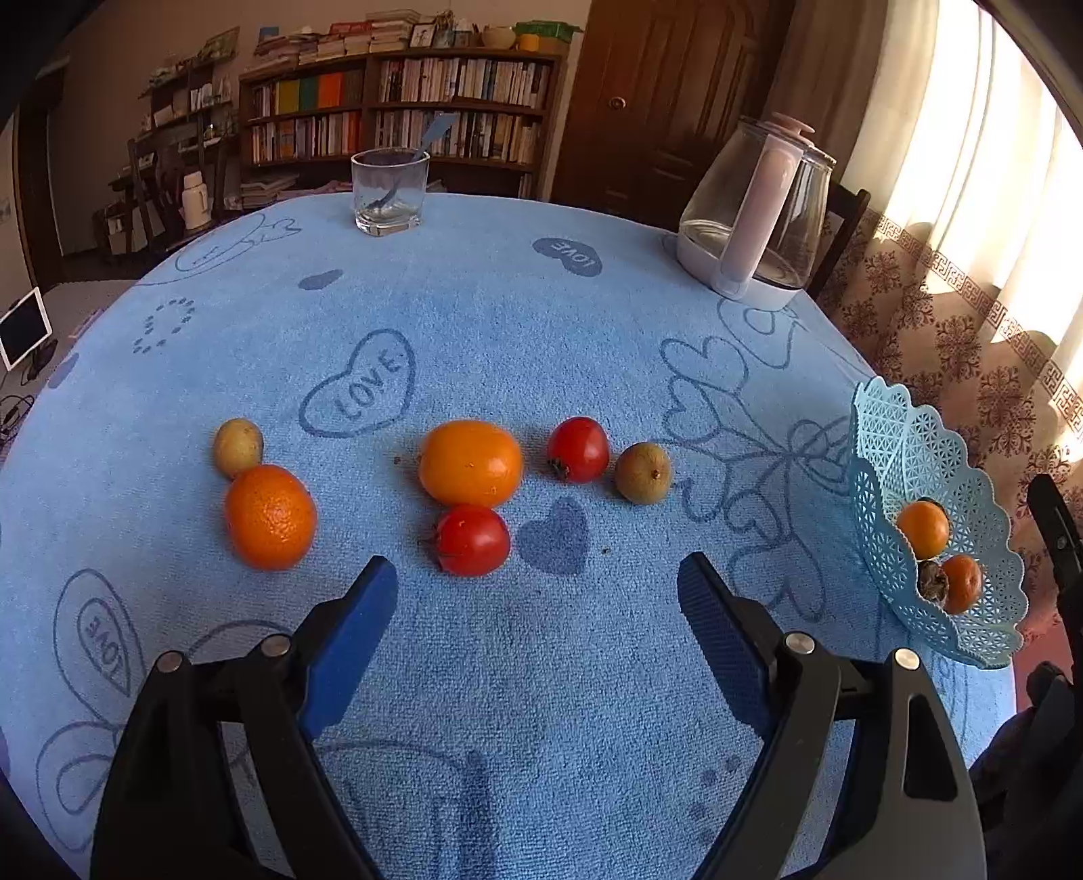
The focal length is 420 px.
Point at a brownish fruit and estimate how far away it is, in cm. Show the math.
Pixel: (643, 472)
Endpoints: (642, 442), (642, 505)
Span in pixels = 505 − 442 = 63 px
Actual span ≈ 2.8 cm
Depth = focal length × actual span ÷ span in pixels = 420 × 2.8 ÷ 63 = 18.7 cm
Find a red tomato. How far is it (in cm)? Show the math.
Pixel: (472, 540)
Endpoints: (433, 541), (510, 541)
Span in pixels = 510 − 433 = 77 px
Actual span ≈ 2.7 cm
Depth = focal length × actual span ÷ span in pixels = 420 × 2.7 ÷ 77 = 14.7 cm
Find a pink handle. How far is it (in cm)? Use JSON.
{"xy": [758, 210], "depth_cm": 26.0}
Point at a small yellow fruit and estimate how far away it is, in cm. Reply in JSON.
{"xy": [237, 445], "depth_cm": 14.5}
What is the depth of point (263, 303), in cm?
23.4
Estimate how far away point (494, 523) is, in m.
0.145
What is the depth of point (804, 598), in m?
0.163
